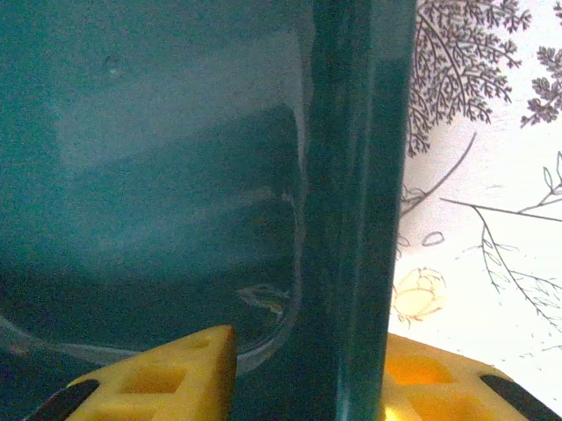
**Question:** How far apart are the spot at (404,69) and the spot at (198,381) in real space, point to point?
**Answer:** Around 64 mm

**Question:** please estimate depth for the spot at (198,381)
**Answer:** Around 62 mm

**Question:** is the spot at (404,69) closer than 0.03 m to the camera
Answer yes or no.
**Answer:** No

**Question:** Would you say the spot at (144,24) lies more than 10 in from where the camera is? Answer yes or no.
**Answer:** No

